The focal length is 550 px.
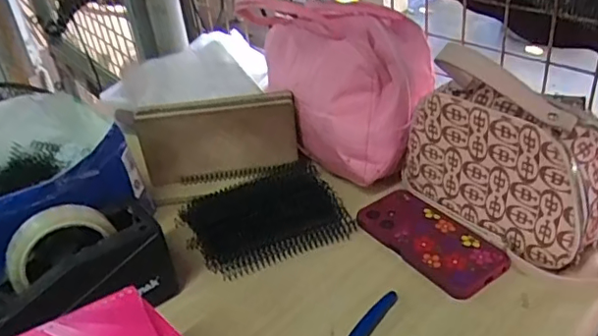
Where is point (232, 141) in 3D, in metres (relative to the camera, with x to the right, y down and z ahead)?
(-0.088, -0.034, 0.732)

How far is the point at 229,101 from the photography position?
710 millimetres

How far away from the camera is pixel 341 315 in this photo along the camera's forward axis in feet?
1.802

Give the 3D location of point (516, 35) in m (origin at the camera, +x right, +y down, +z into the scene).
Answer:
(0.274, -0.166, 0.676)

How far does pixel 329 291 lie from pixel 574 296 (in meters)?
0.243

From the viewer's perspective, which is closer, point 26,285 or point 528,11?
point 26,285

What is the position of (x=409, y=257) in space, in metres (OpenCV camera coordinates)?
(0.121, 0.098, 0.598)

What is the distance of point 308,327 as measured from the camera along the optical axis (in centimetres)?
54.0

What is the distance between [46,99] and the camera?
2.427 ft

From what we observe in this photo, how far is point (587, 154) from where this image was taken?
507 mm

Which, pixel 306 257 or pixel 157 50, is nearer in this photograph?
pixel 306 257

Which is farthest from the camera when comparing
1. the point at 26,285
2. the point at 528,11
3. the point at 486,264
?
the point at 528,11

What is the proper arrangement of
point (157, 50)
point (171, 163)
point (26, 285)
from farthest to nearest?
point (157, 50)
point (171, 163)
point (26, 285)

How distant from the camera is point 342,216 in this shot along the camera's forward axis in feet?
2.157

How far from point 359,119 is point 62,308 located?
37.6 cm

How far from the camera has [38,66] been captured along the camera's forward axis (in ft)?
7.373

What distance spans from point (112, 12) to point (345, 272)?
3.448 feet

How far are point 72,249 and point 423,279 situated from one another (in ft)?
1.140

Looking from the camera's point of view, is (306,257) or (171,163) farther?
(171,163)

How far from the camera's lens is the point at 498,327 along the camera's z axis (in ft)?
1.695

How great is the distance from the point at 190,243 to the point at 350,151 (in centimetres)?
21.8

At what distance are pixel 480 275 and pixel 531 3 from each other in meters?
0.319

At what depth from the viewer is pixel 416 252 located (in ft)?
1.962
